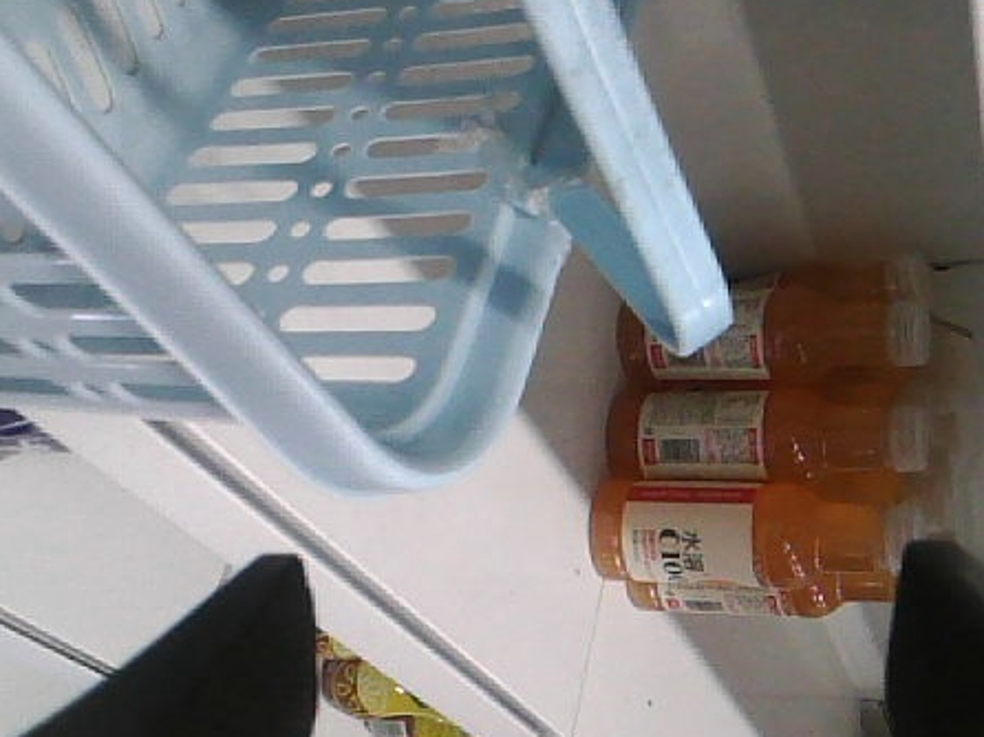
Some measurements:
From the end effector fingertips to the basket at 259,197 it is 24.8 cm.
